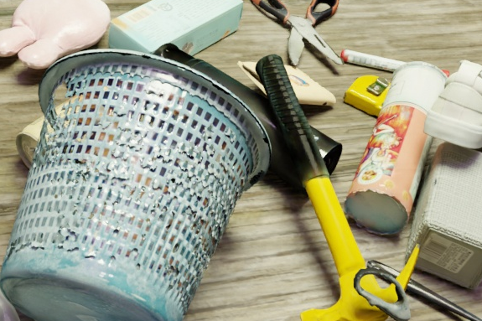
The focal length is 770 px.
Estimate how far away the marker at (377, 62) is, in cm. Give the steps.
Edge pixels: (340, 54), (401, 67)
Real span across the line of sight ≈ 8.3 cm
Apparent span = √((401 - 340)² + (67 - 54)²) = 62 px
Distance = focal length × real span / apparent span = 770 × 8.3 / 62 = 103.1 cm
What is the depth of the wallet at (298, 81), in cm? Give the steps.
Edge pixels: (241, 69), (335, 96)
Real span across the line of sight ≈ 11.7 cm
Apparent span = √((335 - 241)² + (96 - 69)²) = 98 px
Distance = focal length × real span / apparent span = 770 × 11.7 / 98 = 91.9 cm
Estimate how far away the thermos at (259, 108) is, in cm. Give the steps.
Edge pixels: (153, 52), (333, 170)
Real span across the line of sight ≈ 24.3 cm
Apparent span = √((333 - 153)² + (170 - 52)²) = 215 px
Distance = focal length × real span / apparent span = 770 × 24.3 / 215 = 87.0 cm
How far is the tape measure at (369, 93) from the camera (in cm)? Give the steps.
Edge pixels: (373, 75), (359, 110)
Real span across the line of sight ≈ 4.7 cm
Apparent span = √((373 - 359)² + (110 - 75)²) = 38 px
Distance = focal length × real span / apparent span = 770 × 4.7 / 38 = 95.2 cm
